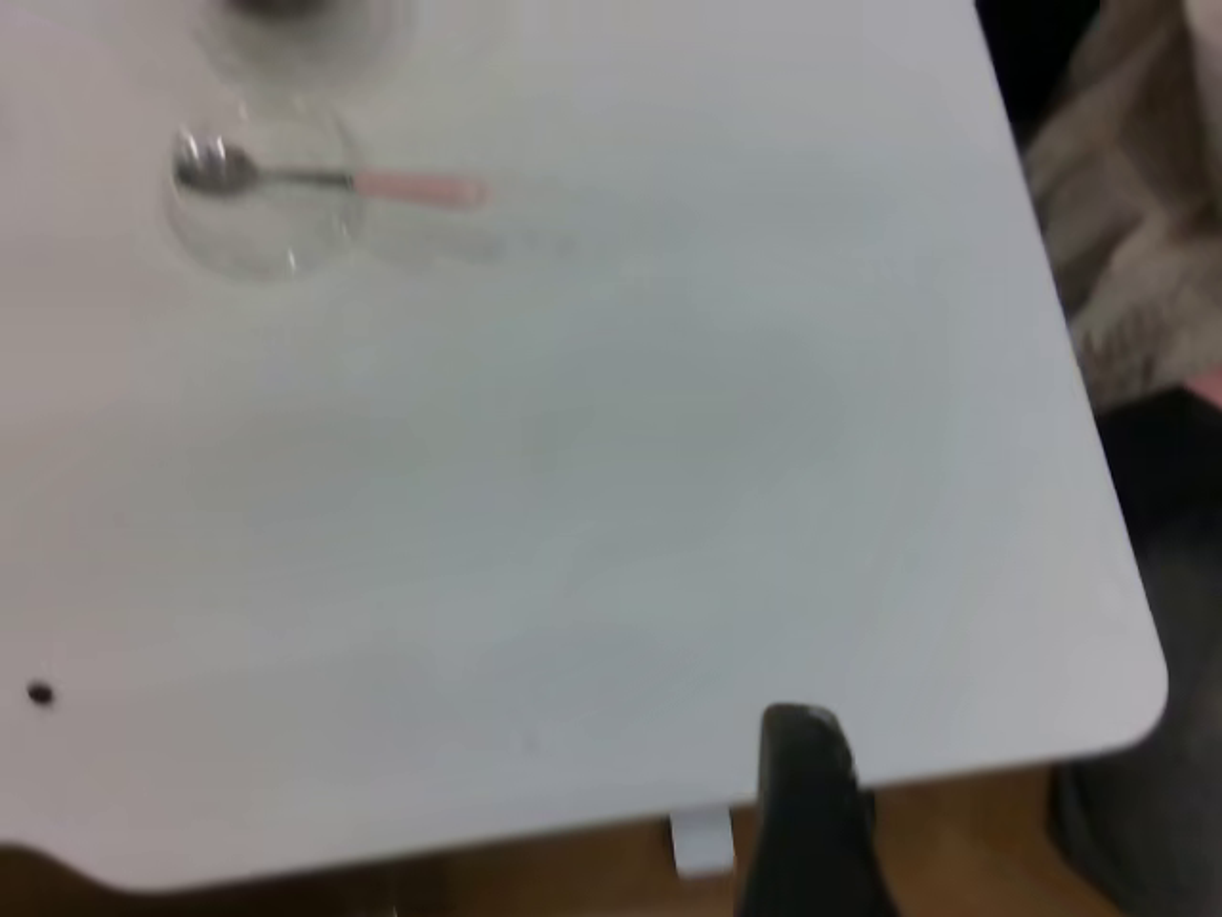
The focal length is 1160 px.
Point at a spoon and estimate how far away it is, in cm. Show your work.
Pixel: (214, 167)
Opposite edges: (174, 164), (479, 182)
Apparent size = sqrt((479 - 174)**2 + (182 - 164)**2) = 306 px
Real size ~ 13.6 cm
Depth = focal length * real size / apparent size = 1160 * 13.6 / 306 = 51.6 cm
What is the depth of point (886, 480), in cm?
48.5
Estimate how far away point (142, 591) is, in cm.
46.2
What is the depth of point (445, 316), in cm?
50.5
